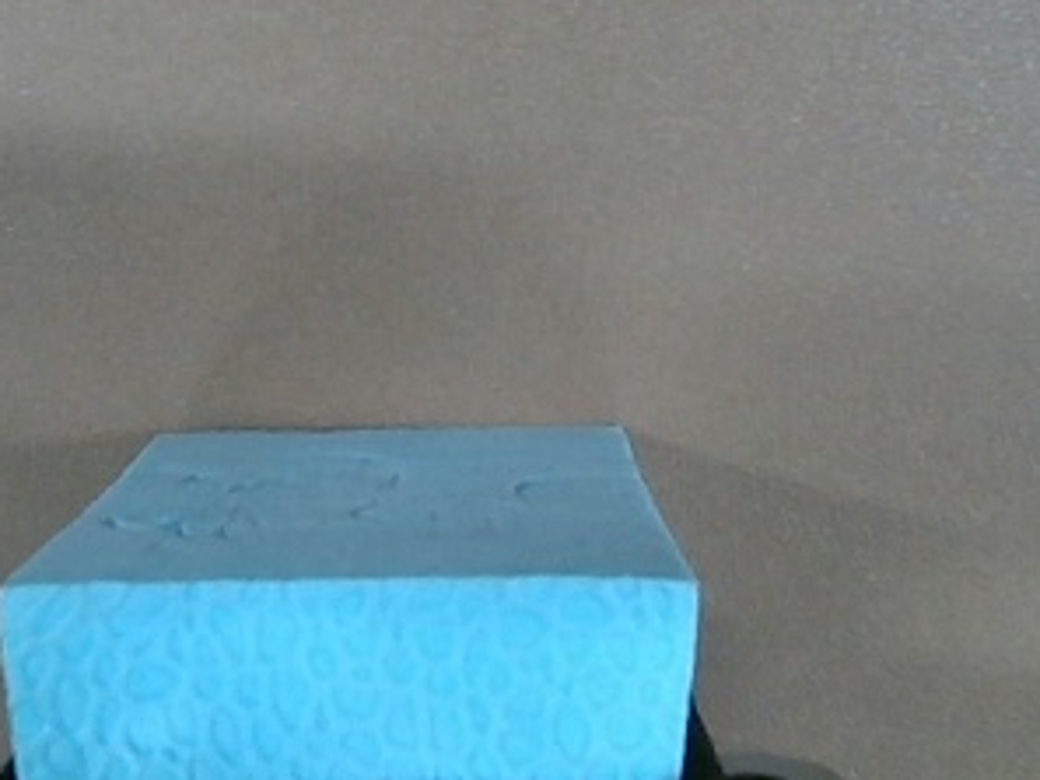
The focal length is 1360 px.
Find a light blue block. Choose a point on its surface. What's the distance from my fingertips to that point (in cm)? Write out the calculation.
Where the fingertips would meet: pixel (381, 683), depth ≈ 16.4 cm
Light blue block: pixel (348, 683), depth ≈ 11.5 cm
Ahead = object depth - fingertip depth = 11.5 - 16.4 = -4.9 cm
Right of the fingertips ≈ 0.0 cm
Down from the fingertips ≈ -1.8 cm
Distance = √(ahead² + right² + down²) = √((-4.9)² + 0.0² + (-1.8)²) = 5.2 cm
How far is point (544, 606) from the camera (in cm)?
11.4
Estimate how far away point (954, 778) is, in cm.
17.6
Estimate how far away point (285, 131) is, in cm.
17.2
